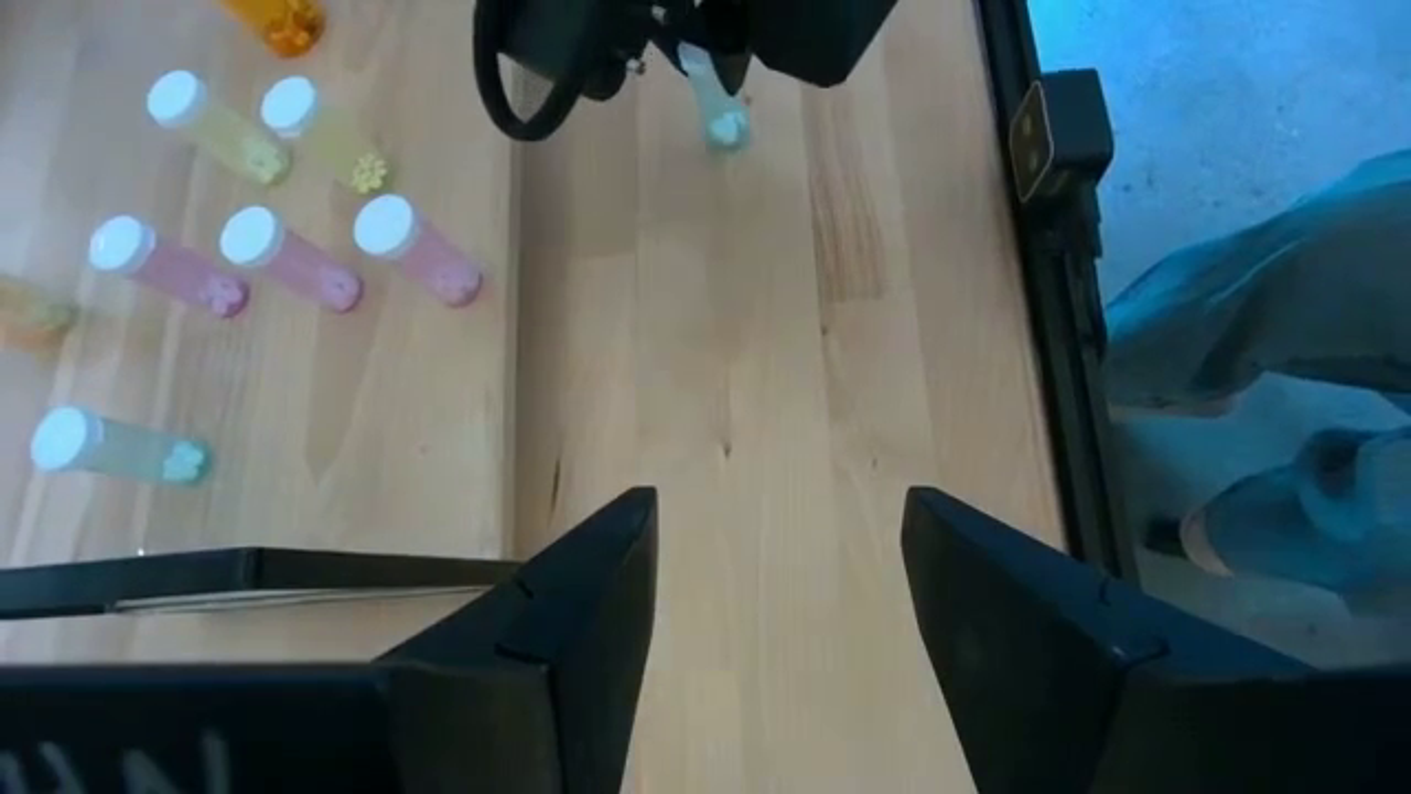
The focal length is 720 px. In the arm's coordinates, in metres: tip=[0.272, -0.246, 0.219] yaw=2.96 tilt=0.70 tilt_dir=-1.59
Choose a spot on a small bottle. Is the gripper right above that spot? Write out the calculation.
Small bottle: at (184, 109)
Where the gripper would land: (805, 614)
Offset right in the picture ≈ -0.276 m
Offset up in the picture ≈ 0.221 m
Picture right, in the arm's axes = (cos(yaw), sin(yaw)) = (cos(2.96), sin(2.96)) = (-0.984, 0.181)
Picture up, in the arm's axes = (-sin(yaw), cos(yaw)) = (-0.181, -0.984)
Move = offset right × picture right + offset up × picture up = -0.276 × (-0.984, 0.181) + 0.221 × (-0.181, -0.984) = (0.232, -0.267) m
Target = tip + move = (0.272, -0.246) + (0.232, -0.267) = (0.504, -0.513) m
Distance to move = √(0.232² + (-0.267)²) = 0.354 m
Lined up (within 0.02 m)? 0.354 ≥ 0.02, so no
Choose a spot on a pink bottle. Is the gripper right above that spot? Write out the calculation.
Pink bottle: at (128, 252)
Where the gripper would land: (805, 614)
Offset right in the picture ≈ -0.289 m
Offset up in the picture ≈ 0.148 m
Picture right, in the arm's axes = (cos(yaw), sin(yaw)) = (cos(2.96), sin(2.96)) = (-0.984, 0.181)
Picture up, in the arm's axes = (-sin(yaw), cos(yaw)) = (-0.181, -0.984)
Move = offset right × picture right + offset up × picture up = -0.289 × (-0.984, 0.181) + 0.148 × (-0.181, -0.984) = (0.258, -0.198) m
Target = tip + move = (0.272, -0.246) + (0.258, -0.198) = (0.530, -0.444) m
Distance to move = √(0.258² + (-0.198)²) = 0.325 m
Lined up (within 0.02 m)? 0.325 ≥ 0.02, so no
